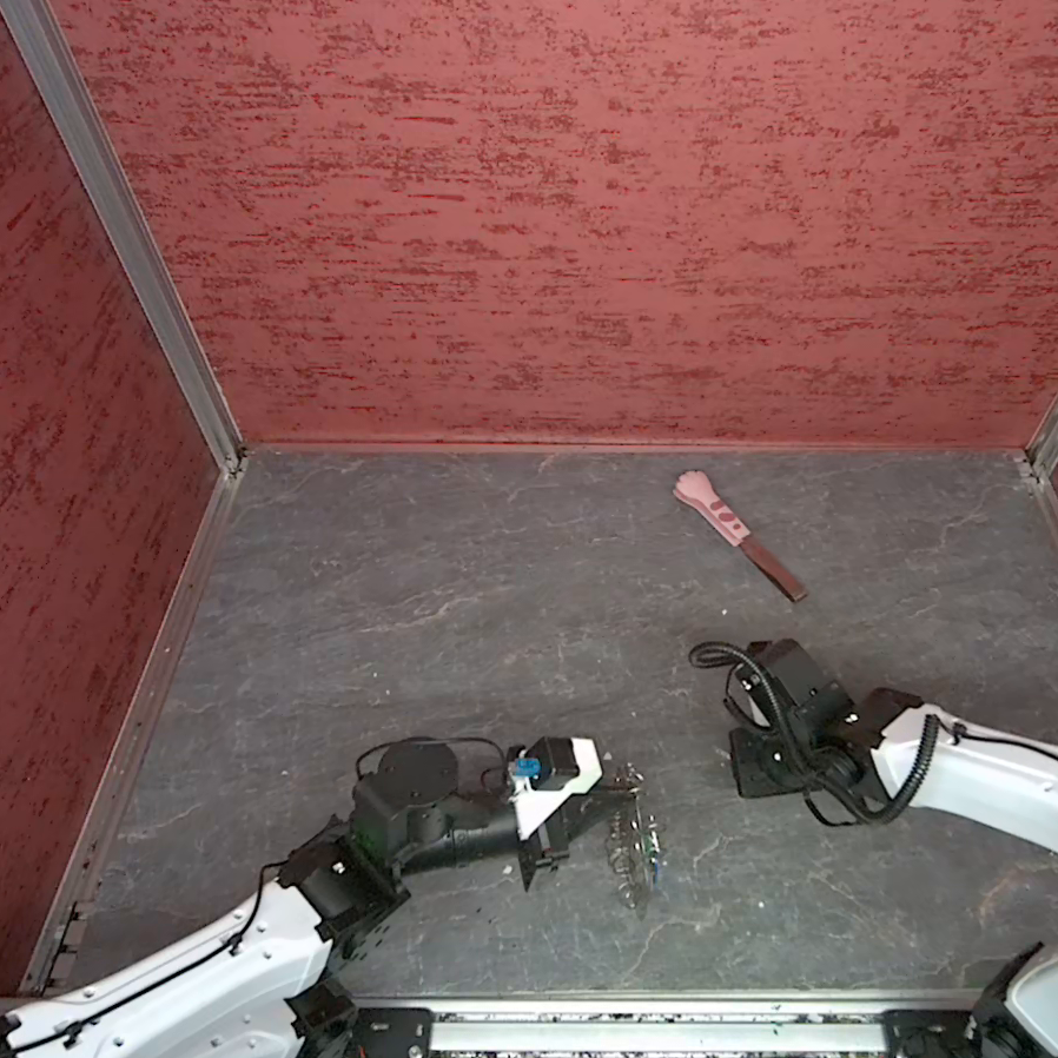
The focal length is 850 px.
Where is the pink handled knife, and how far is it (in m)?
(695, 488), 1.153 m
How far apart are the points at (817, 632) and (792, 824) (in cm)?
25.3
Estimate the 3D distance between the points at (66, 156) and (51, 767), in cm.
64.1
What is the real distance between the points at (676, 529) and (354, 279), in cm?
52.1
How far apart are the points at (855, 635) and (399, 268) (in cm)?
71.6
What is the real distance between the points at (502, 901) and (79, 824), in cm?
48.4
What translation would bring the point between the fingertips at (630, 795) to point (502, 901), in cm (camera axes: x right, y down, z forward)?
-12.2, 14.0, 11.5
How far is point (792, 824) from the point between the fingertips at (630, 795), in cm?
25.7
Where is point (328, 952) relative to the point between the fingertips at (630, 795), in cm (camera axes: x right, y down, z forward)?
-21.1, 6.2, -14.5
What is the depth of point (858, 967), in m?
0.81
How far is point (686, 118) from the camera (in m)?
0.90
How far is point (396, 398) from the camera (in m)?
1.21
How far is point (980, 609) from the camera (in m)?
1.07
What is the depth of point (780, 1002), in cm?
79.1
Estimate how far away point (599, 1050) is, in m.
0.76
